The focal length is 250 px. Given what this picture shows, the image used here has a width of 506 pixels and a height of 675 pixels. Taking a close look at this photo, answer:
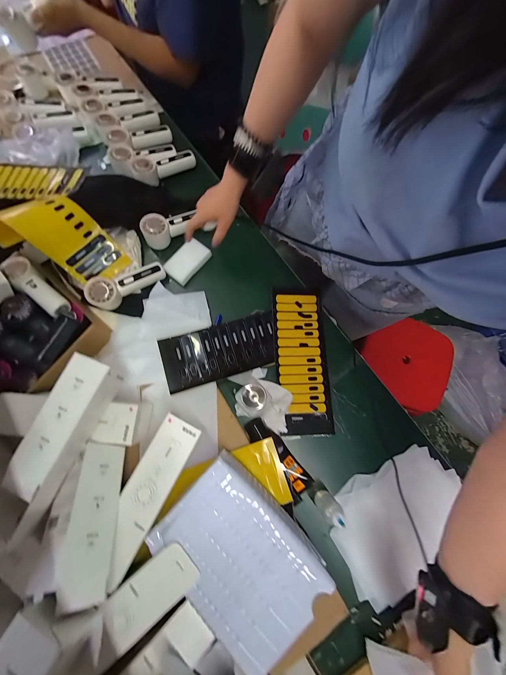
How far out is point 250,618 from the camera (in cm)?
33.4

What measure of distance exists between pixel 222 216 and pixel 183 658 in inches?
26.59

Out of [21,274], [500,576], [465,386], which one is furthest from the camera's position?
[465,386]

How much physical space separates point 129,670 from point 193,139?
4.198ft

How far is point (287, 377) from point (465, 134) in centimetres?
42.3

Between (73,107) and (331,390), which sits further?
(73,107)

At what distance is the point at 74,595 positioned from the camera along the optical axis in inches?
11.55

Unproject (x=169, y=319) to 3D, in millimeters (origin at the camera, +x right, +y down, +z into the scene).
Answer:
(-175, -38, 521)

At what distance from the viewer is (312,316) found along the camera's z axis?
54.7 cm

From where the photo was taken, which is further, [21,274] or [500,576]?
[21,274]

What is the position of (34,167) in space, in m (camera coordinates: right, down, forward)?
(-0.478, -0.371, 0.541)

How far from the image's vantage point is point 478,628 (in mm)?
291

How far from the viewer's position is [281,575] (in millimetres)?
344

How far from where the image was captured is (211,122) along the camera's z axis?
2.800ft

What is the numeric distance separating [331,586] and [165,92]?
1197mm

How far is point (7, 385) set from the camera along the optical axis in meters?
0.470

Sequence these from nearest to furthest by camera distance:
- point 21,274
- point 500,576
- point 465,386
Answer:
1. point 500,576
2. point 21,274
3. point 465,386

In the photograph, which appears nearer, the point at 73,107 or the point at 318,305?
the point at 318,305

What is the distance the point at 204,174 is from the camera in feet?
2.143

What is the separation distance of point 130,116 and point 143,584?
95.1cm

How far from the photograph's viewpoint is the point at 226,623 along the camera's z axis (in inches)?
13.02

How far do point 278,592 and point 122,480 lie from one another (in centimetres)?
27.6

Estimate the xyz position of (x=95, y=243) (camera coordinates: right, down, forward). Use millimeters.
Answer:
(-321, -192, 505)
